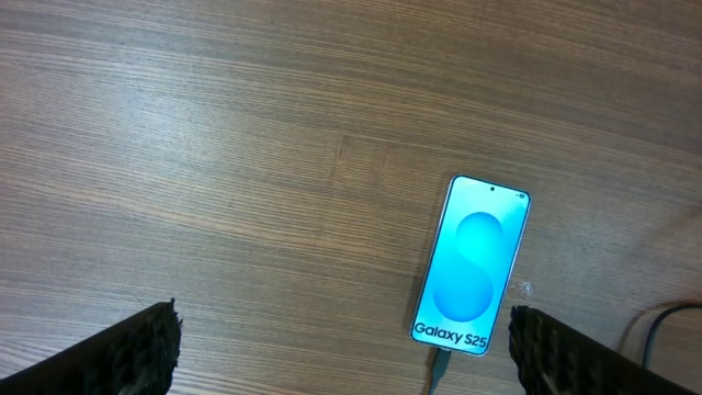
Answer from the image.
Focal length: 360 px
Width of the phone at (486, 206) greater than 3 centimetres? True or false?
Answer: True.
